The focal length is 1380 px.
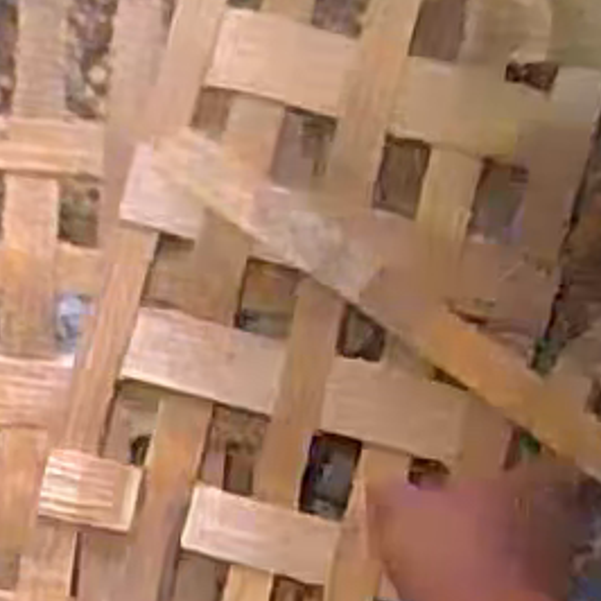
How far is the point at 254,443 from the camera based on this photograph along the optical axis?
2.445 ft

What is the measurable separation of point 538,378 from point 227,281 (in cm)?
17.5

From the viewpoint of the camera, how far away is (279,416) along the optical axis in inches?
29.29

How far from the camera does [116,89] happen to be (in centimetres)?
75.0

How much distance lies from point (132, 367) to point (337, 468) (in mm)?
124

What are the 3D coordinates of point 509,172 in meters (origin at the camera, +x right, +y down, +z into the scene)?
(0.110, -0.067, 0.736)

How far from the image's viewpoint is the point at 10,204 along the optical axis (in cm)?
75.5

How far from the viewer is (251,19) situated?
0.75 meters

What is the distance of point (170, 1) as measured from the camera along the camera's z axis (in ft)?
2.47

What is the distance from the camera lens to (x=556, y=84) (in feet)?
2.42

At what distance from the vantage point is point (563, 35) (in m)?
0.73

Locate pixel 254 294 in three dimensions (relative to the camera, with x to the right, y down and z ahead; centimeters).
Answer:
(-2.5, -0.3, 74.2)

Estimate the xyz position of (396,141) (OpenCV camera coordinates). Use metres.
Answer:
(0.051, -0.085, 0.739)

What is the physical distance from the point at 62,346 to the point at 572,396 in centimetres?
27.8

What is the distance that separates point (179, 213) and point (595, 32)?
23.9 cm

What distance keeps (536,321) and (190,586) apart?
0.23m

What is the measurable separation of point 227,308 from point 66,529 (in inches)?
5.87

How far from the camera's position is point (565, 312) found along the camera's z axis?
0.74 meters
